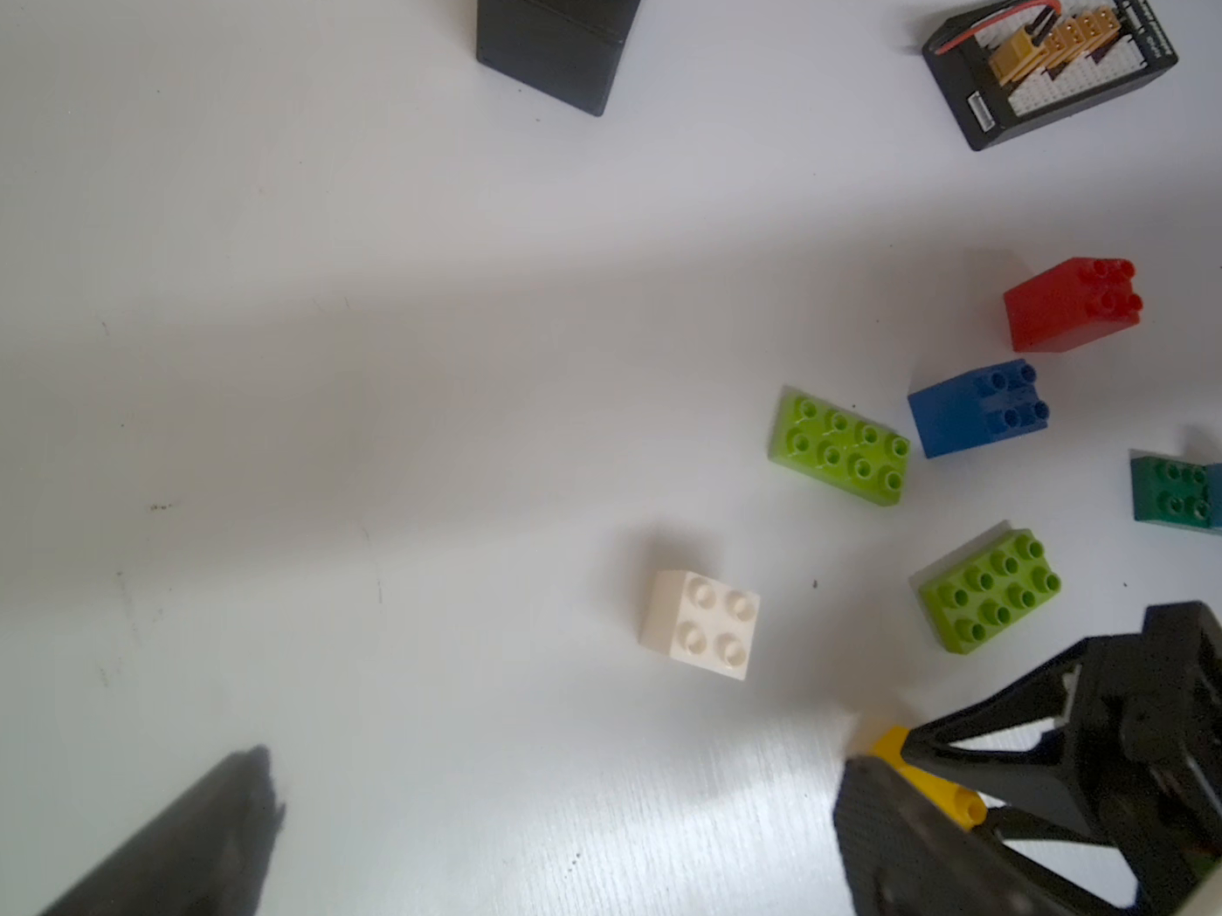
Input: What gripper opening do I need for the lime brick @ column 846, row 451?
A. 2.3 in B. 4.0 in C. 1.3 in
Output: C
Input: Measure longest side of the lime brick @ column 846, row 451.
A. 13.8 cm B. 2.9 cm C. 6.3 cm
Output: C
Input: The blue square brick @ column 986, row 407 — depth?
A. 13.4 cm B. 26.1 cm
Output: B
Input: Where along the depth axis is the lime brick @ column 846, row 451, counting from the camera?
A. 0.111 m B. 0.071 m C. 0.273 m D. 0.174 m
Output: C
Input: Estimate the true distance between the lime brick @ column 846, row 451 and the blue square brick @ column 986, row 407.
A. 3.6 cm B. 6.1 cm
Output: B
